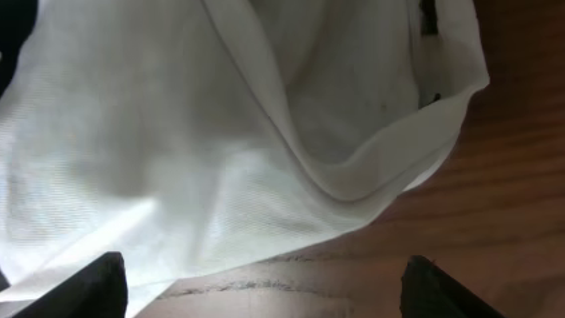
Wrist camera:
In camera coordinates, the spot at pixel [150, 28] has a depth of 11.6 centimetres.
The distance from the camera to the spot at pixel [309, 20] is 12.3 centimetres.
As for the spot at pixel [335, 297] and the spot at pixel [359, 76], the farther away is the spot at pixel [335, 297].
The distance between the lens and the spot at pixel [42, 282] is 13.9 centimetres.
